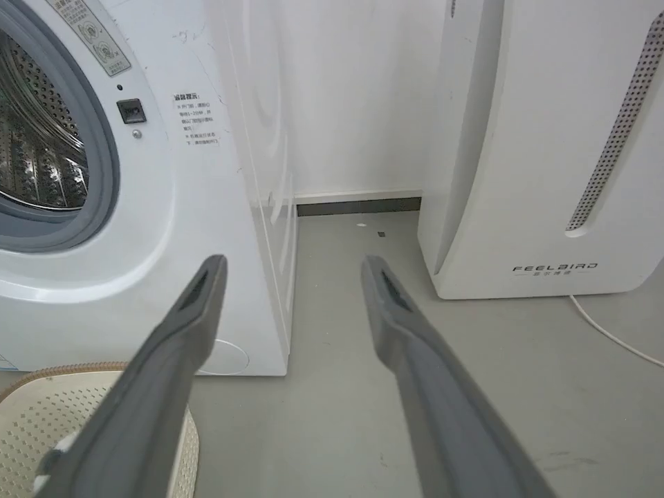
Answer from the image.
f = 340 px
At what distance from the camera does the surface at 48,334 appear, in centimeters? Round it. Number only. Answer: 50
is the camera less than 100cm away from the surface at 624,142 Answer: Yep
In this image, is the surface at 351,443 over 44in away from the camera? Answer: Nope
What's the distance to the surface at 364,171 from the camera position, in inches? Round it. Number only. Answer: 36
